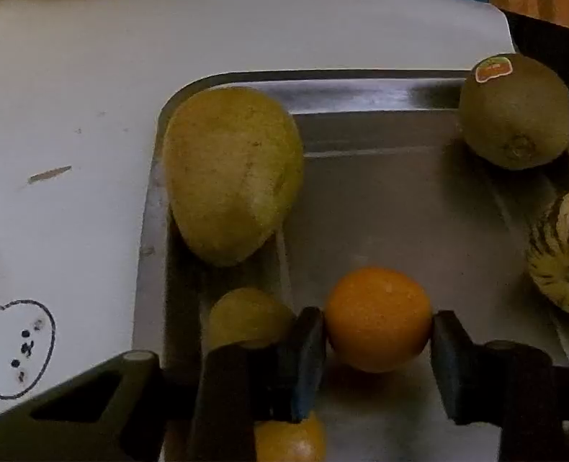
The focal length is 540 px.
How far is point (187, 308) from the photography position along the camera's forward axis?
0.606 feet

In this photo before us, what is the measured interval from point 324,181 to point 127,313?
4.14 inches

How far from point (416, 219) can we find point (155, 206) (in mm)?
110

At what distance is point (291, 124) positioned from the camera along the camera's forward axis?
0.651ft

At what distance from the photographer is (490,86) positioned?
221mm

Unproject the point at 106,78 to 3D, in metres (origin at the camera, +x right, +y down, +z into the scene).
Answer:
(-0.103, -0.083, 0.282)

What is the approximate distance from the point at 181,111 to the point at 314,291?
83 mm

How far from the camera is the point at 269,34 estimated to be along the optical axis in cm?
33.5

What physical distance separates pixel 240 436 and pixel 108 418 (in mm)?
22

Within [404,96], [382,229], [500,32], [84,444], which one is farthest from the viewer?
[500,32]

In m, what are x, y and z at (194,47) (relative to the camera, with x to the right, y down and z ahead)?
(-0.058, -0.111, 0.313)

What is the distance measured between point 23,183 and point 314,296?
0.14 metres

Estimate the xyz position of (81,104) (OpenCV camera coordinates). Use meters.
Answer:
(-0.110, -0.064, 0.265)

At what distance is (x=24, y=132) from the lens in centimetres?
24.6

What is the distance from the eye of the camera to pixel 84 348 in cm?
17.3

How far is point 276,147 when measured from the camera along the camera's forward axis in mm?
187

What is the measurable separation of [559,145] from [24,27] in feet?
1.10

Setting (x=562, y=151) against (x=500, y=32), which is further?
(x=500, y=32)

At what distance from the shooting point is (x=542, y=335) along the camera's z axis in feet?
0.61

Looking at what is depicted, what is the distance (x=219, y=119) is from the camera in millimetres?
185

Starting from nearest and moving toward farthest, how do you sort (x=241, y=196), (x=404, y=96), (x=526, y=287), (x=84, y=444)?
(x=84, y=444) < (x=241, y=196) < (x=526, y=287) < (x=404, y=96)

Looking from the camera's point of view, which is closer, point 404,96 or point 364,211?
point 364,211

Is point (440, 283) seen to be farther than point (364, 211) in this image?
No
